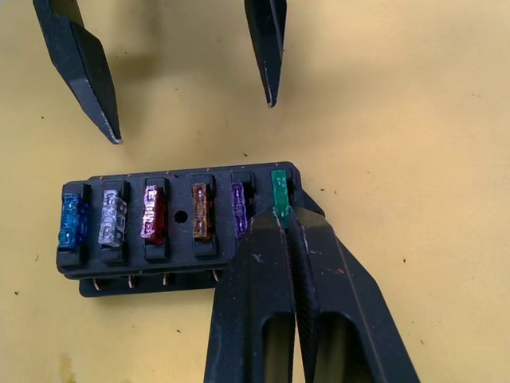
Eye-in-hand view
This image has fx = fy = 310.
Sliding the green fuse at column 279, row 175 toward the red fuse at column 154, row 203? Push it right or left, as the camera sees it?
left
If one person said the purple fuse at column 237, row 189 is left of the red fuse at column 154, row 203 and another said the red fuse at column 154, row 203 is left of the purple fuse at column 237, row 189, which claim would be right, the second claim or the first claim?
the second claim
